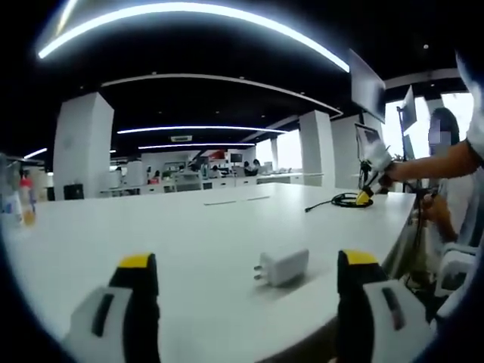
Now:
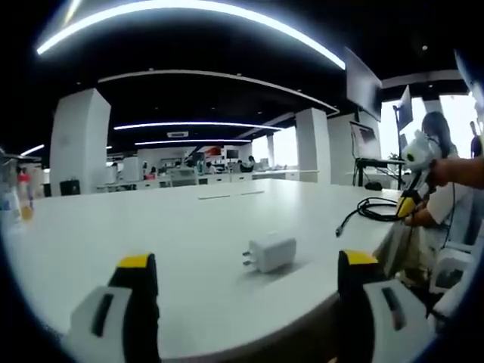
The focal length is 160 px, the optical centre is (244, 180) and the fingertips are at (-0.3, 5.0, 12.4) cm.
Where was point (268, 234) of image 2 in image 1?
[279, 246]
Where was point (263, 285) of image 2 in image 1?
[274, 299]
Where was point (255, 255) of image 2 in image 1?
[267, 268]
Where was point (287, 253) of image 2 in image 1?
[299, 265]
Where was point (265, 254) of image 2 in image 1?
[277, 267]
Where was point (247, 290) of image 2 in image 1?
[257, 304]
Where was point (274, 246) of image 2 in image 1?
[286, 259]
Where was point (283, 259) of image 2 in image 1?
[295, 271]
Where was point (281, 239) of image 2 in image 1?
[294, 251]
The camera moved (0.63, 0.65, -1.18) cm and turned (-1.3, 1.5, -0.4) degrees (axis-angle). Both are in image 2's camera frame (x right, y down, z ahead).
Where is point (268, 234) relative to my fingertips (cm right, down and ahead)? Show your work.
Match in image 1: (279, 246)
Lens distortion: small
With the camera's turn undone = (279, 246) rotated by (1.3, -1.5, 0.4) degrees = (274, 242)
Parallax in y = 242 - 234 = 8 px, too small to triangulate
Depth by eye ≈ 18.3 cm
Right of the camera ≈ 2.8 cm
Down from the camera ≈ 6.5 cm
From the fingertips = (right, down, depth) - fingertips = (2.8, 6.5, 18.3) - (-0.3, 5.0, 12.4) = (3.1, 1.5, 5.9) cm
Is that point where the fingertips would close? no
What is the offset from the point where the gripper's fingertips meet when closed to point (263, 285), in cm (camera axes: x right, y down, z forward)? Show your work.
Match in image 1: (274, 299)
Lens distortion: too large to triangulate
Depth by eye ≈ 13.6 cm
Right of the camera ≈ 1.9 cm
Down from the camera ≈ 10.7 cm
From the fingertips = (right, down, depth) - fingertips = (1.9, 10.7, 13.6) - (-0.3, 5.0, 12.4) = (2.2, 5.7, 1.2) cm
Is that point where the fingertips would close? no
